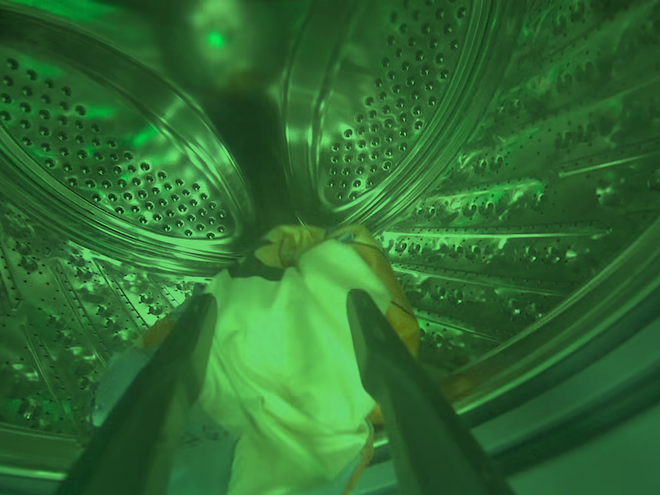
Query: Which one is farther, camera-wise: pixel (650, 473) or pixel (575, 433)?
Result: Pixel (575, 433).
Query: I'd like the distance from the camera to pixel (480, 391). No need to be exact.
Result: 16cm.
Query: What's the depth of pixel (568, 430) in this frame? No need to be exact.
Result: 13cm.
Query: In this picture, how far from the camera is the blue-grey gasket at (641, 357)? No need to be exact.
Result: 12cm.
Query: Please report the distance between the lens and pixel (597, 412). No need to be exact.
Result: 12cm.
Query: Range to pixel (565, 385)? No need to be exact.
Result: 13cm.
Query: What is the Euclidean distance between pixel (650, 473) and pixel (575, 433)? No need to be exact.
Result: 2cm.
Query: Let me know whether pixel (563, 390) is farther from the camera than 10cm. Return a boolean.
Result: True
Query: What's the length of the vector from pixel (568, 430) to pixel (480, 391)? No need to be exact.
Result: 4cm.
